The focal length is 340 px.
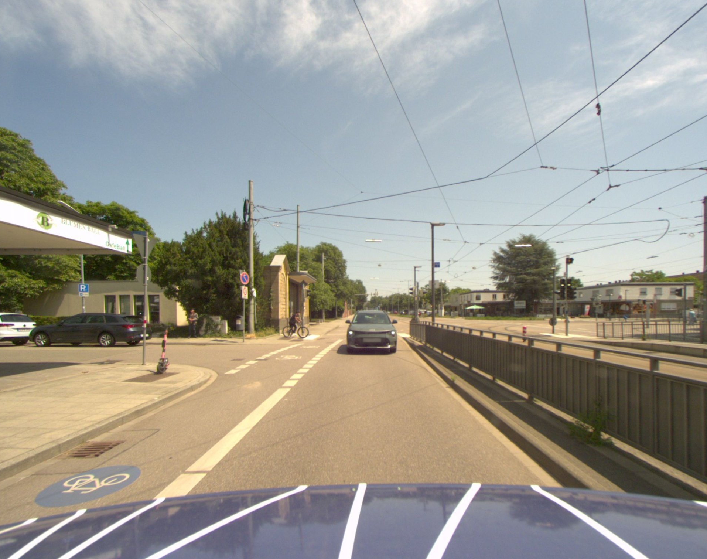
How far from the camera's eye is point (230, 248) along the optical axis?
64.0 ft

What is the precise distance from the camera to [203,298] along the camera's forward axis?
1845 cm

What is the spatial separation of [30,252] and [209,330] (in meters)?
9.78

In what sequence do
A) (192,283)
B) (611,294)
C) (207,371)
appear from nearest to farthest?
(207,371) < (192,283) < (611,294)

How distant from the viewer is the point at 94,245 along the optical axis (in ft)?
27.0

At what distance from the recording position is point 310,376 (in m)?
8.48

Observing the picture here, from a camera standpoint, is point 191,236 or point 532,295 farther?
point 532,295

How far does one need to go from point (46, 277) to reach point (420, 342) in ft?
81.2

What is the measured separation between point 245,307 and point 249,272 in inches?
80.8

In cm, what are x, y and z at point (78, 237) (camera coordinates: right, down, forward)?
(-612, -89, 782)

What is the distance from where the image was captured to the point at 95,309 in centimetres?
2331

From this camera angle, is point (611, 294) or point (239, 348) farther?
point (611, 294)

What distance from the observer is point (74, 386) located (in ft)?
23.6

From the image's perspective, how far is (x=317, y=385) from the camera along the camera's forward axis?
7437 mm

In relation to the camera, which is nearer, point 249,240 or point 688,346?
point 688,346

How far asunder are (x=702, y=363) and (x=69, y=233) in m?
16.8

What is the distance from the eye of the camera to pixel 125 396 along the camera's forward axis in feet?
21.3

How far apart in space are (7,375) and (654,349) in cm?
2038

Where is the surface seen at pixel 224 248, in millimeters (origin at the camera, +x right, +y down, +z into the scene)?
(-7087, -1614, 19090)

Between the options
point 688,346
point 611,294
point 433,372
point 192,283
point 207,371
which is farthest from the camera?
point 611,294

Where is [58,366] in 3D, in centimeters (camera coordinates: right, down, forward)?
(-845, 253, 966)

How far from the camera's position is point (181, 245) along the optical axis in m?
19.4

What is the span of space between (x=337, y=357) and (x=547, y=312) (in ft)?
219
